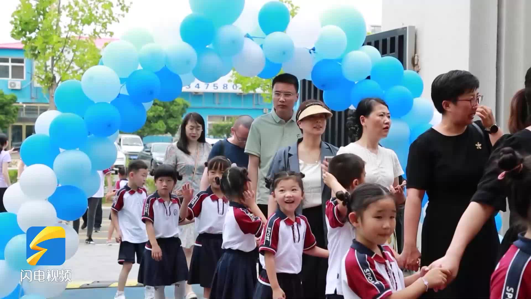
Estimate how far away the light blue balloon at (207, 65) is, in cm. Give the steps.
Opposite edges: (207, 48), (207, 83)
Physical size ≈ 29.6 cm
Apparent size = 83 - 48 = 35 px
Focal length ≈ 620 px
Depth = focal length · physical size / apparent size = 620 · 29.6 / 35 = 524.3 cm
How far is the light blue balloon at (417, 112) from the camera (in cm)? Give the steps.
Opposite edges: (429, 99), (410, 126)
Physical size ≈ 29.7 cm
Apparent size = √((429 - 410)² + (126 - 99)²) = 33 px
Depth = focal length · physical size / apparent size = 620 · 29.7 / 33 = 558.0 cm
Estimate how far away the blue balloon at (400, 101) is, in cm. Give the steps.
Opposite edges: (392, 86), (405, 115)
Physical size ≈ 27.1 cm
Apparent size = √((405 - 392)² + (115 - 86)²) = 32 px
Depth = focal length · physical size / apparent size = 620 · 27.1 / 32 = 525.1 cm
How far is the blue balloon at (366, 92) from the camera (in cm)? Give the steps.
Opposite edges: (350, 100), (382, 89)
Physical size ≈ 29.1 cm
Apparent size = √((382 - 350)² + (100 - 89)²) = 34 px
Depth = focal length · physical size / apparent size = 620 · 29.1 / 34 = 530.6 cm
